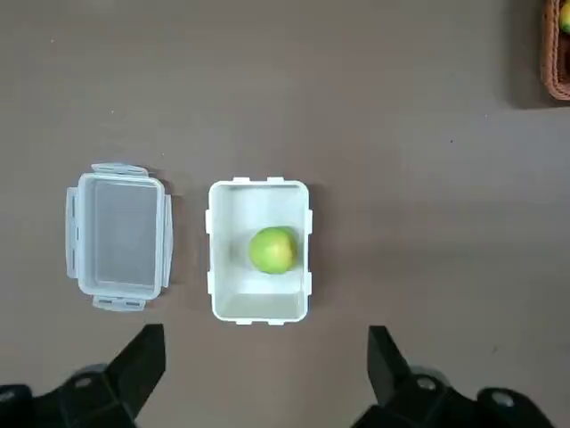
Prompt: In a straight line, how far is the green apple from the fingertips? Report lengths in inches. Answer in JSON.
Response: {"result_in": 16}

